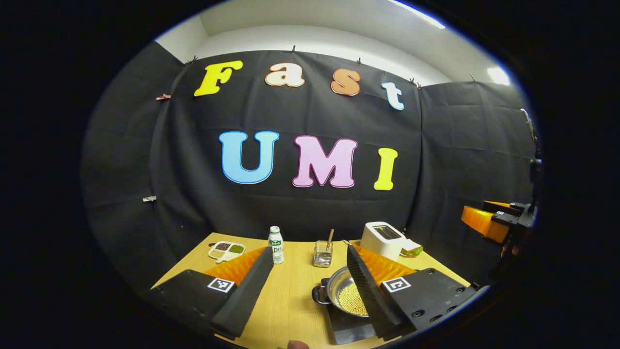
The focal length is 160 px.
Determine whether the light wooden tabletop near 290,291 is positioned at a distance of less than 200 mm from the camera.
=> no
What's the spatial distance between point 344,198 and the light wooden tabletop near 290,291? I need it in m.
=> approx 0.624 m
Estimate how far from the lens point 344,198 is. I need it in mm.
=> Roughly 871 mm from the viewpoint.
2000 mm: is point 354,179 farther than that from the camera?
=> no
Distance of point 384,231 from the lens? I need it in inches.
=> About 22.4 in from the camera.
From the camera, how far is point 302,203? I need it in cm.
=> Depth: 84.1 cm.
